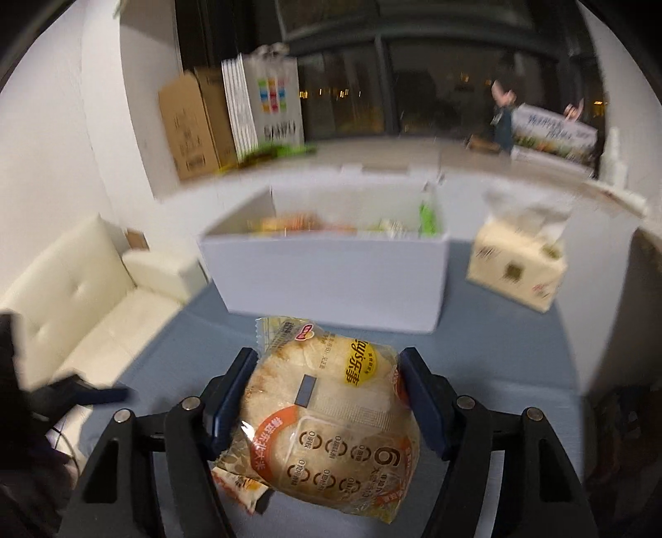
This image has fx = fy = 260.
> Is the cardboard box @ (x=190, y=123) nearer to the camera than the open white box @ (x=331, y=285), or the other way round? Answer in JSON.
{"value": "open white box"}
> whats closer to the camera the spot at (x=246, y=101) or the tissue box @ (x=516, y=265)
Answer in JSON.
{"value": "tissue box @ (x=516, y=265)"}
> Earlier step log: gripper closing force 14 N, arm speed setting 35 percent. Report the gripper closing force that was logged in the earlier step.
The logged gripper closing force was 14 N.
> Depth of the round bread packet @ (x=331, y=418) from the viewer? (Unit: millimeters) Answer in JSON.
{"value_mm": 76}
> For this image, is the camera closer to the shopping bag @ (x=269, y=103) or not, when compared with the spot at (x=408, y=237)? Answer in JSON.
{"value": false}
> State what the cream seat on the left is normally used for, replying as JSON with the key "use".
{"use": "sitting on"}
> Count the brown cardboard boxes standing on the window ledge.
There is one brown cardboard box on the window ledge.
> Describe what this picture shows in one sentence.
A black gripper holds a round packaged food item over a blue-grey table with an open white box and a pack of tissues, in front of a dark window with a cluttered ledge.
